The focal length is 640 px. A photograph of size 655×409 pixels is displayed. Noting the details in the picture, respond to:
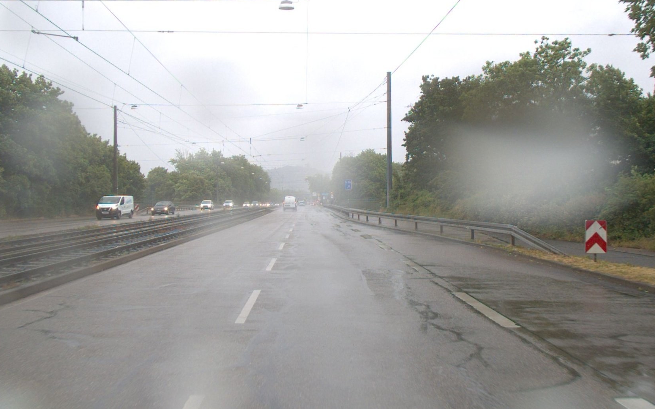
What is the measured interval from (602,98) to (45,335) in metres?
28.5

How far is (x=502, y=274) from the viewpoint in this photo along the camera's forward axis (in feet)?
45.2

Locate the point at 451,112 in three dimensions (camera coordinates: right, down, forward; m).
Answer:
(9.61, -6.78, 49.49)

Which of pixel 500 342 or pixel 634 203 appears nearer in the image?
pixel 500 342

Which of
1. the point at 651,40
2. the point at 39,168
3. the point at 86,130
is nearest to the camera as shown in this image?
the point at 651,40

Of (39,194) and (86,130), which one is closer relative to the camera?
(39,194)

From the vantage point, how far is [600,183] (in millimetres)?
27369

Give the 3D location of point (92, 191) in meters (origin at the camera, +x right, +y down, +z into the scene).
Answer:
(-23.32, -1.28, 63.14)

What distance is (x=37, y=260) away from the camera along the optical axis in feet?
51.6

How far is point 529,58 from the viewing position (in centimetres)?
3675

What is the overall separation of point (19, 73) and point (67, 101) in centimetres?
852

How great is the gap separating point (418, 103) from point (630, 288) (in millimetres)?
39518

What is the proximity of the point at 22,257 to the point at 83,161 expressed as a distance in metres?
46.0

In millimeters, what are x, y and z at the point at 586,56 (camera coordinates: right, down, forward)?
(13593, -7431, 33457)

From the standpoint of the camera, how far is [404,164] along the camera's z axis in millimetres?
50843

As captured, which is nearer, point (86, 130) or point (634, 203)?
point (634, 203)

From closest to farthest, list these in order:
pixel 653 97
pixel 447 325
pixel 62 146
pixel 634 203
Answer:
pixel 447 325, pixel 634 203, pixel 653 97, pixel 62 146

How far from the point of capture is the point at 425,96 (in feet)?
157

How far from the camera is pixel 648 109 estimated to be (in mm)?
28387

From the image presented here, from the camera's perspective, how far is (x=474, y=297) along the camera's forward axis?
10583mm

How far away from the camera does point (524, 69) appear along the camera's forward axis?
1337 inches

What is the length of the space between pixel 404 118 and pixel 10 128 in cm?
3154

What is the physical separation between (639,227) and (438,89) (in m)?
30.6
